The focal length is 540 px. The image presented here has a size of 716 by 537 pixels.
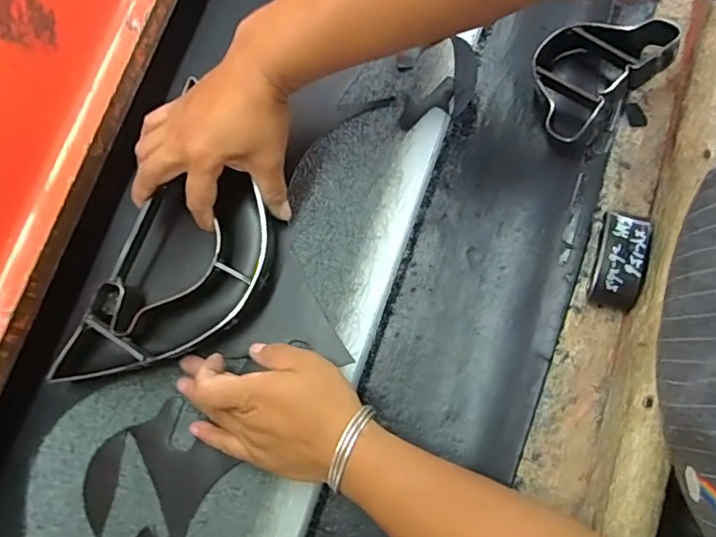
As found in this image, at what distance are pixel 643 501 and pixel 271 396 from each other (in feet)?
0.869

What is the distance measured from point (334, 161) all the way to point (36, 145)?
23.2cm

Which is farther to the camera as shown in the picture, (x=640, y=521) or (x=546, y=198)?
(x=546, y=198)

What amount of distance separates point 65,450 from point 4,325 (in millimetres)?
116

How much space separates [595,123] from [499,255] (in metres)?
0.145

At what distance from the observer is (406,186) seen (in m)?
0.463

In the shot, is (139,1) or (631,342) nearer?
(631,342)

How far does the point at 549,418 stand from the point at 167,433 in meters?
0.307

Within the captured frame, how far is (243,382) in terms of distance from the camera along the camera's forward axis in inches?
15.13

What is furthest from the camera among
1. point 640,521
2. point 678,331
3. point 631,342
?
point 631,342

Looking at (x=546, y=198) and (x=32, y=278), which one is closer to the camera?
(x=32, y=278)

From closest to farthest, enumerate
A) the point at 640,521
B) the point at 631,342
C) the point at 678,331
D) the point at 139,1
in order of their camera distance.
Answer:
the point at 678,331 < the point at 640,521 < the point at 631,342 < the point at 139,1

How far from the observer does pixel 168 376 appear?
45.1cm

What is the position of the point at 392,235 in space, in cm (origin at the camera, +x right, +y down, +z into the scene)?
(3.0, -2.8, 45.4)

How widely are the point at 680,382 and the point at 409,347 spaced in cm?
22.7

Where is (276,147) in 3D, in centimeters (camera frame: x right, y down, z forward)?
(-6.1, -9.0, 40.6)

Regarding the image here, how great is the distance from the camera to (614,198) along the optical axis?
0.453 m

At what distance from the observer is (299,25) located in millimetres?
365

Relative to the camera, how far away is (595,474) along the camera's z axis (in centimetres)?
39.7

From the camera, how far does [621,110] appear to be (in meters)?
0.472

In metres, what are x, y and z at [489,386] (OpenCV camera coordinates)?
(0.106, 0.096, 0.430)

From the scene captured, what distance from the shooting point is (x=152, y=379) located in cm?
45.1

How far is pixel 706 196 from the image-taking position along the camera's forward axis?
28.4 cm
